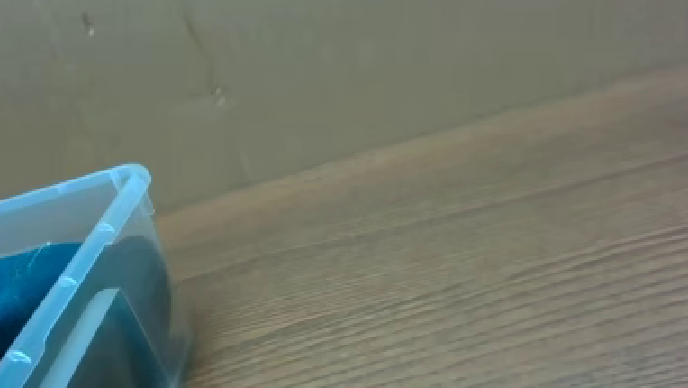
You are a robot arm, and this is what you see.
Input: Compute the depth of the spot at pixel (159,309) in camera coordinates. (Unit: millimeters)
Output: The z-distance from the camera to the spot at pixel (159,309) is 376 mm.
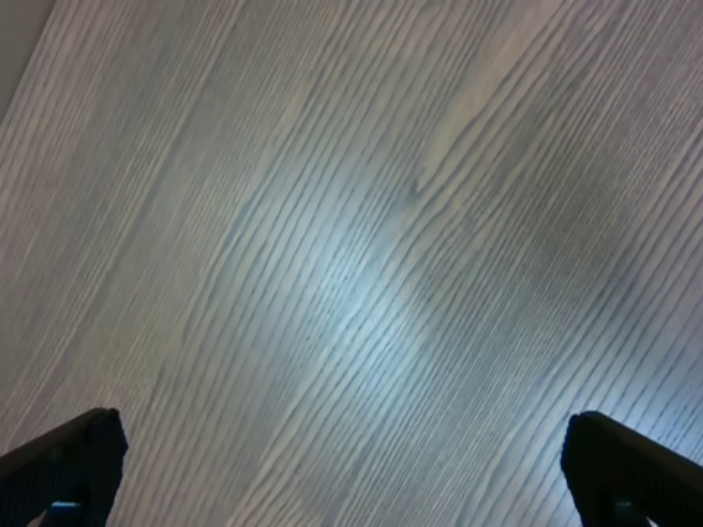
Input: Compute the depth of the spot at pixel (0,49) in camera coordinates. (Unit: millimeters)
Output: The z-distance from the camera to the spot at pixel (0,49) is 417 mm.
